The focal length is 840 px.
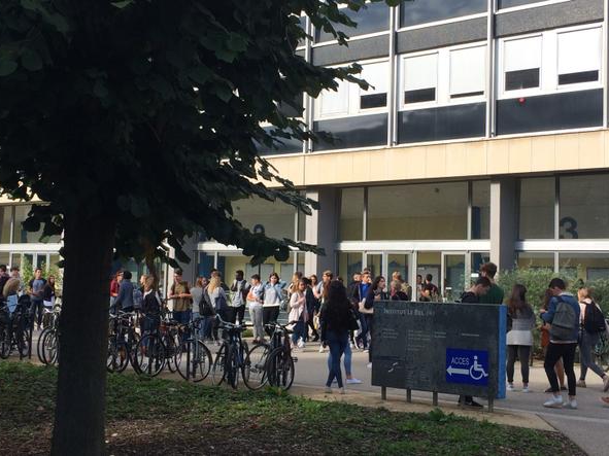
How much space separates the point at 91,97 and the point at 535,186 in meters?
20.2

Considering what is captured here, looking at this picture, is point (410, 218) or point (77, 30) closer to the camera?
point (77, 30)

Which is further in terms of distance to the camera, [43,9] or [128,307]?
[128,307]

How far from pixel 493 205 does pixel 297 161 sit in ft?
21.6

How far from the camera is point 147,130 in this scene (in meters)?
5.93

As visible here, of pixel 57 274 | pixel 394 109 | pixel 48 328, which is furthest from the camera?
pixel 57 274

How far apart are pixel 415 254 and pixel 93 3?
2098cm

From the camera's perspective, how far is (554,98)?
72.8ft

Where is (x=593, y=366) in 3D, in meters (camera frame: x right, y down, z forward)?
(4.53, 2.18, 13.30)

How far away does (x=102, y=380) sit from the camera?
633 centimetres

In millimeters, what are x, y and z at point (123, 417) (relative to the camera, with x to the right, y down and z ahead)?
(-1904, 1991, 8836)

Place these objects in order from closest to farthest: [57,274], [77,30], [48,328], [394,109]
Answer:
1. [77,30]
2. [48,328]
3. [394,109]
4. [57,274]

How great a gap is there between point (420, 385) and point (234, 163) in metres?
5.05

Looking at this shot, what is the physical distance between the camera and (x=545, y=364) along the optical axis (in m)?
11.3

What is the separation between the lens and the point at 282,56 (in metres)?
5.77

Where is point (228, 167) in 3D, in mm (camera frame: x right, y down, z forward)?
(-622, -496, 6875)

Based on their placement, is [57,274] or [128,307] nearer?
[128,307]

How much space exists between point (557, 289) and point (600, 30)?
1231 cm

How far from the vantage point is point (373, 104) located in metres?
25.7

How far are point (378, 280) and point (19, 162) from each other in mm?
14432

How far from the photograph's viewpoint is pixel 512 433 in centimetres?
846

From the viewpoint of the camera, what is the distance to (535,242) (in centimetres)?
2326

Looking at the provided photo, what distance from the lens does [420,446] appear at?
752cm
